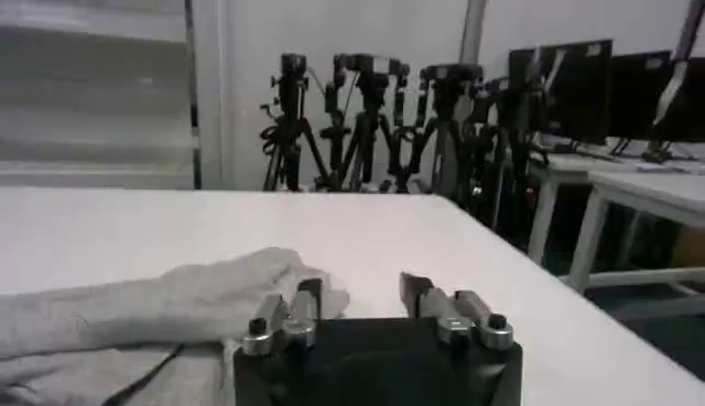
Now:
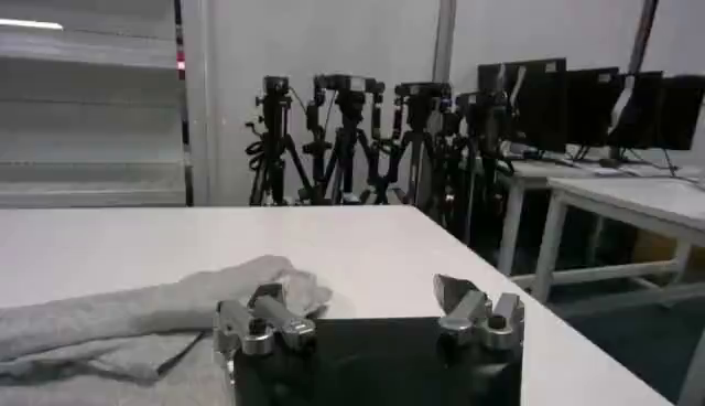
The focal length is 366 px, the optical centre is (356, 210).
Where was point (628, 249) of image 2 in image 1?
[664, 254]
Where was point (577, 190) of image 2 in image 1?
[622, 185]
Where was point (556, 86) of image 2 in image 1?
[599, 72]
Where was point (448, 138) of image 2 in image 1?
[477, 126]
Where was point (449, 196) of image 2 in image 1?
[477, 189]
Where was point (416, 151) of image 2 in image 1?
[441, 140]
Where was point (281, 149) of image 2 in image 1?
[297, 133]
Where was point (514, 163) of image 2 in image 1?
[549, 155]
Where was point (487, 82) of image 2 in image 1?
[518, 69]
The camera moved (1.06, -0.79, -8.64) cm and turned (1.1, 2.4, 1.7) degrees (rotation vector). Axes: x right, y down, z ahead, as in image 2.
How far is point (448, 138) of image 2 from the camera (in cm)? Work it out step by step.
Same point in image 1: (477, 126)
Lens distortion: small
With the camera's turn undone = (477, 126) rotated by (-1.1, -2.4, -1.7) degrees = (457, 131)
Parallax in x = 457 - 448 = 9 px, too small to triangulate
Depth ~ 133.3 cm
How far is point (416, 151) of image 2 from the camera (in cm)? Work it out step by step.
Same point in image 1: (441, 140)
Lens distortion: small
With the camera's turn undone = (441, 140) rotated by (-1.1, -2.4, -1.7) degrees = (423, 146)
Parallax in x = 423 - 416 = 7 px, too small to triangulate
Depth ~ 135.4 cm
